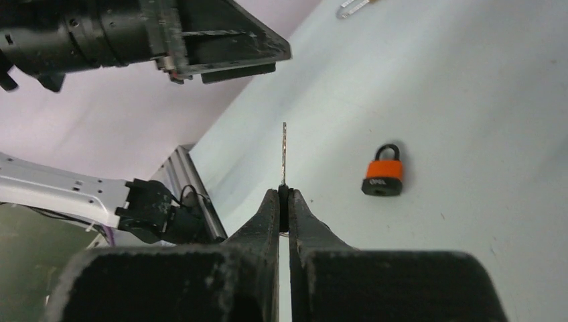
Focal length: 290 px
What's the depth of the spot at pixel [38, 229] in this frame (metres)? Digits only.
1.525
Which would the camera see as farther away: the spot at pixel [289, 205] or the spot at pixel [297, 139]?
spot at pixel [297, 139]
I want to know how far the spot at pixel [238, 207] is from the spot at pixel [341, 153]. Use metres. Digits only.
0.211
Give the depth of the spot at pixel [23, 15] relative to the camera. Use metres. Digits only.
0.200
